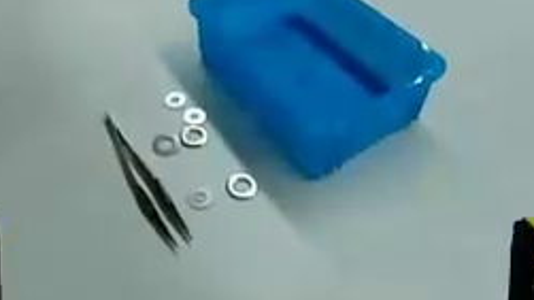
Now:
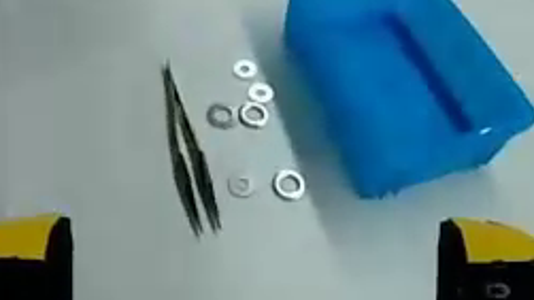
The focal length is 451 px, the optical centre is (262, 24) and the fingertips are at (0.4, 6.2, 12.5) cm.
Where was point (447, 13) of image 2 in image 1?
[344, 0]
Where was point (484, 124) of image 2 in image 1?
[399, 84]
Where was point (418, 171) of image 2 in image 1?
[353, 142]
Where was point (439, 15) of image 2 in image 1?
[337, 5]
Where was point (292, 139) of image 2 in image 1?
[233, 147]
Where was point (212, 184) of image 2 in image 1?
[173, 204]
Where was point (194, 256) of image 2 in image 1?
[171, 271]
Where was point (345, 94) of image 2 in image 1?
[269, 95]
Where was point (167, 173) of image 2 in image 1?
[131, 206]
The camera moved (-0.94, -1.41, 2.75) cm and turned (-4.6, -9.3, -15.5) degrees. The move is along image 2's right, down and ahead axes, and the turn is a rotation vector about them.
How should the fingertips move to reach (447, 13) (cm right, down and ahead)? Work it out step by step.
Same point in image 1: (344, 0)
Lens distortion: noticeable, but triangulation still works here
Corrected for the turn = (344, 0) rotated by (4.6, 9.3, 15.5) degrees = (431, -4)
Disparity in y = -4 − 13 = -17 px
Pixels from centre = -4 − 24 = -28 px
Depth = (focal length × move down − pixels from centre × move ahead) ÷ disparity = (451 × (-1.41) − (-28) × 2.75) ÷ (-17) = (-635.91 − (-77)) ÷ (-17) = -558.91 ÷ (-17) = 32.9 cm
Right of the camera ≈ 14.4 cm
Down from the camera ≈ -0.8 cm
Offset = (right, down, depth) − fingertips = (14.4, -0.8, 32.9) − (0.4, 6.2, 12.5) = (14.0, -7.0, 20.4) cm
Between the fingers? no
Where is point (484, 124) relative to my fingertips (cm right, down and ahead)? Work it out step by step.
Same point in image 1: (399, 84)
Lens distortion: too large to triangulate
Depth ≈ 28.3 cm
Right of the camera ≈ 15.5 cm
Down from the camera ≈ 7.0 cm
Offset = (right, down, depth) − fingertips = (15.5, 7.0, 28.3) − (0.4, 6.2, 12.5) = (15.1, 0.8, 15.8) cm
Between the fingers? no
